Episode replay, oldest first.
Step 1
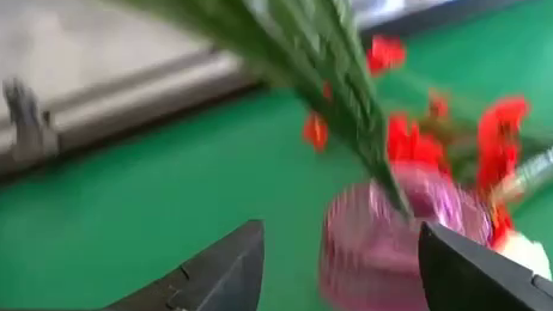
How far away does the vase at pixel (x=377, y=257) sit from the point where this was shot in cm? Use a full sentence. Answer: Along the camera's viewing axis, the vase at pixel (x=377, y=257) is 13.5 cm out.
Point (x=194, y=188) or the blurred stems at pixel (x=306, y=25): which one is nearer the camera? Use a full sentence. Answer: Of point (x=194, y=188) and the blurred stems at pixel (x=306, y=25), the lower depth value goes to the blurred stems at pixel (x=306, y=25).
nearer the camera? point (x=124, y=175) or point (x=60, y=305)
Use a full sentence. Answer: Point (x=124, y=175) and point (x=60, y=305) differ in depth, and the closer of them is point (x=60, y=305).
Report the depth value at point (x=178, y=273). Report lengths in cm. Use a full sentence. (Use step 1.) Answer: Point (x=178, y=273) has a depth from the camera of 7.5 cm.
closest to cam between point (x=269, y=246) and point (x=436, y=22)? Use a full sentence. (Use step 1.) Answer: When point (x=269, y=246) and point (x=436, y=22) are compared by distance to the camera, the closer is point (x=269, y=246).
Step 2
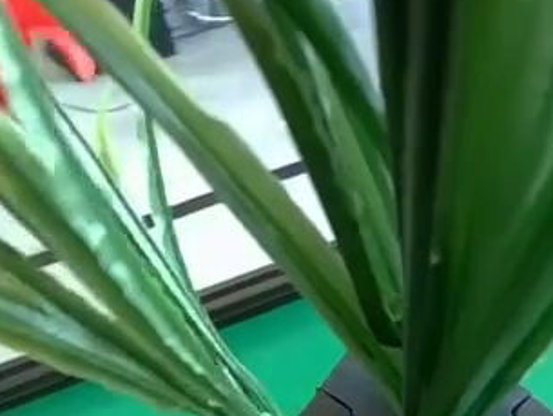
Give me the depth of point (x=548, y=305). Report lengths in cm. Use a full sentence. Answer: Measured from the camera, point (x=548, y=305) is 7.1 cm away.
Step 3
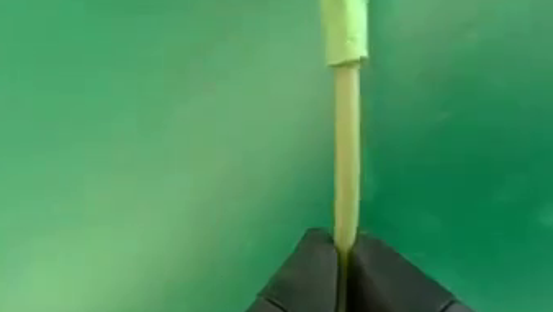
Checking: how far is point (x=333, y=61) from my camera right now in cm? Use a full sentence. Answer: Point (x=333, y=61) lies at roughly 9.4 cm from the camera.
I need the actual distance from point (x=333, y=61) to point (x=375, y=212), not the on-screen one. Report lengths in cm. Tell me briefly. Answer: Straight-line distance, point (x=333, y=61) to point (x=375, y=212): 3.0 cm.
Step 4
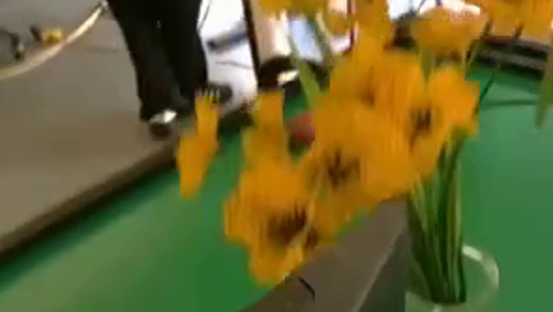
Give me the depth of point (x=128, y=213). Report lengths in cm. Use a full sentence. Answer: From the viewpoint of this photo, point (x=128, y=213) is 58.6 cm away.
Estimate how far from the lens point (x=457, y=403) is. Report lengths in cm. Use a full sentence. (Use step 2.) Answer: Measured from the camera, point (x=457, y=403) is 6.9 cm away.
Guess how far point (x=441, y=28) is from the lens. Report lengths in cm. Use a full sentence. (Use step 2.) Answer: Along the camera's viewing axis, point (x=441, y=28) is 6.1 cm out.
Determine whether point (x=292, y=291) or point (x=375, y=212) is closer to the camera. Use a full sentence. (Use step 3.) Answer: Checking point (x=292, y=291) against point (x=375, y=212), the one with less depth is point (x=292, y=291).
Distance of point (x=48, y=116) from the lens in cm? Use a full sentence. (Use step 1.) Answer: Point (x=48, y=116) sits 26.9 cm from the camera.
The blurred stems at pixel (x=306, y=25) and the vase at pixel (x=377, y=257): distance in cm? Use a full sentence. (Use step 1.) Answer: A string stretched from the blurred stems at pixel (x=306, y=25) to the vase at pixel (x=377, y=257) would measure 8.3 cm.
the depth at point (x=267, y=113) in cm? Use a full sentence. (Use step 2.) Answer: The distance from the camera to point (x=267, y=113) is 218.9 cm.
